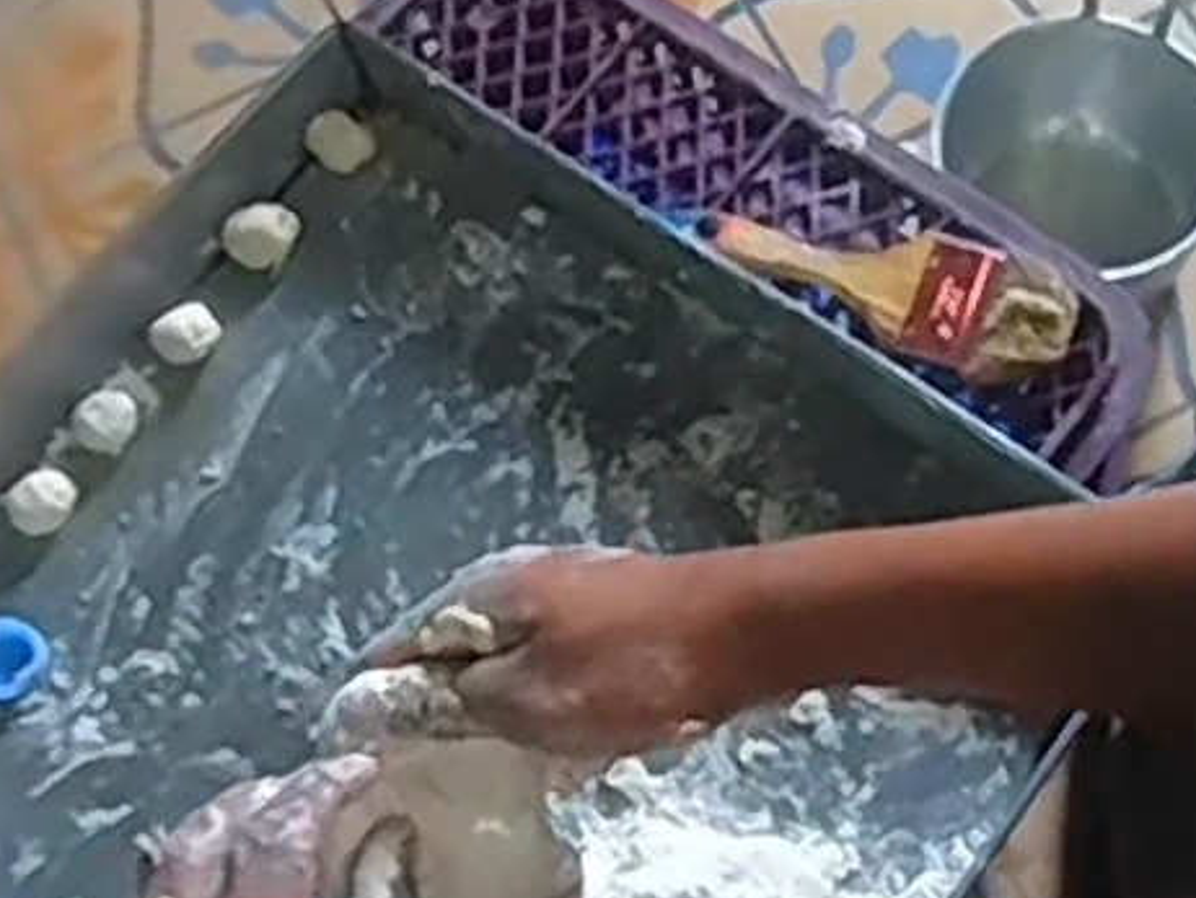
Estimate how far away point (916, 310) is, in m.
0.74
